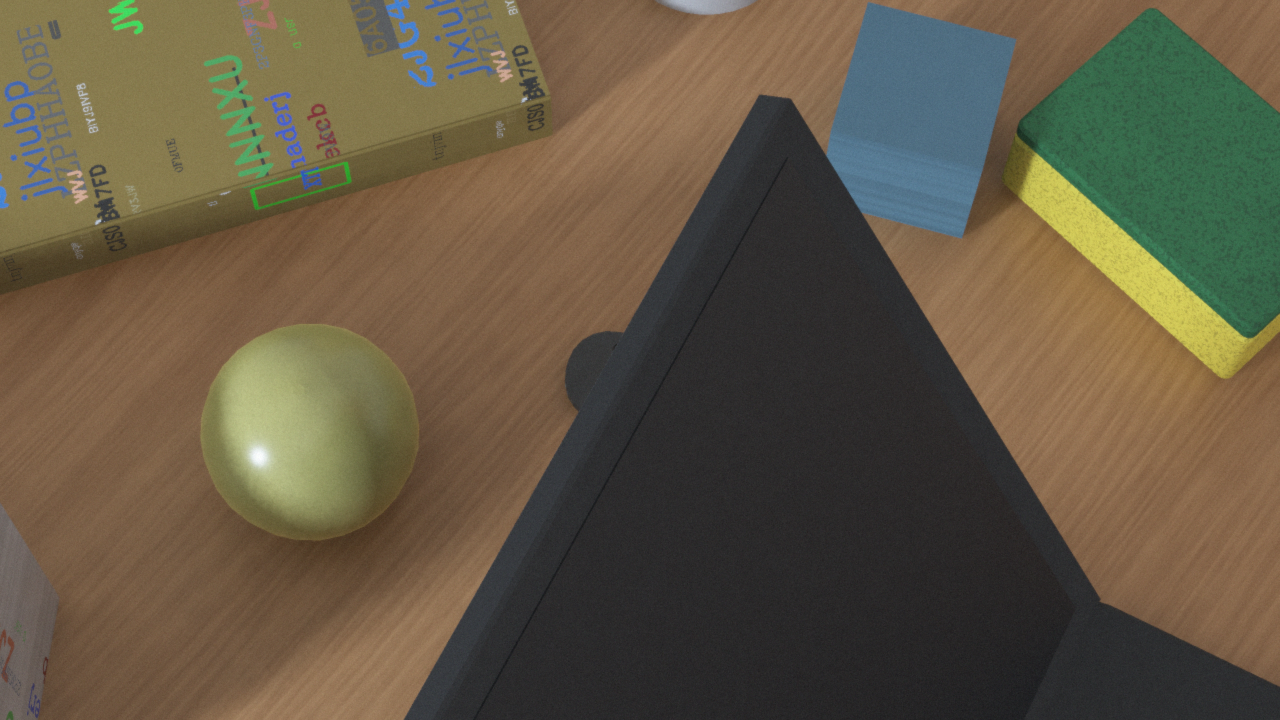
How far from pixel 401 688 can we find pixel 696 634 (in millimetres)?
163

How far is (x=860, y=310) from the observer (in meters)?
0.552

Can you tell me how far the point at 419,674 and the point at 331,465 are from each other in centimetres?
6.7

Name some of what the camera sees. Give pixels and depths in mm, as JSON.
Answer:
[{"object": "block", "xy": [918, 117], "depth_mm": 688}, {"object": "ball", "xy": [309, 431], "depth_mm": 636}]

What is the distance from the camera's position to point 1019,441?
2.286ft

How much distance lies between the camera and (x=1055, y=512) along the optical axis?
689 millimetres

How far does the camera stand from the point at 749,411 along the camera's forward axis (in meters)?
0.526

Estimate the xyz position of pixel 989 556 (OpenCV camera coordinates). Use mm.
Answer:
(85, 48, 616)

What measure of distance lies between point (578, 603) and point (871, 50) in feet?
0.838

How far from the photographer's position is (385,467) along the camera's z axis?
2.124 feet

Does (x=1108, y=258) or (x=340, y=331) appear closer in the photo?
(x=340, y=331)

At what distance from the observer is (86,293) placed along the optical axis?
71.0cm

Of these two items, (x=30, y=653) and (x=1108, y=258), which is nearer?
(x=30, y=653)

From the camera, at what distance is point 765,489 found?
0.535 metres

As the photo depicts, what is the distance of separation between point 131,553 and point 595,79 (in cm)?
19.2

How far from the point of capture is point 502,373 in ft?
2.304

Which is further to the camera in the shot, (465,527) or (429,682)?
(465,527)

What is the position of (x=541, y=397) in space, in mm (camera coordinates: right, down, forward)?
(-27, 10, 700)
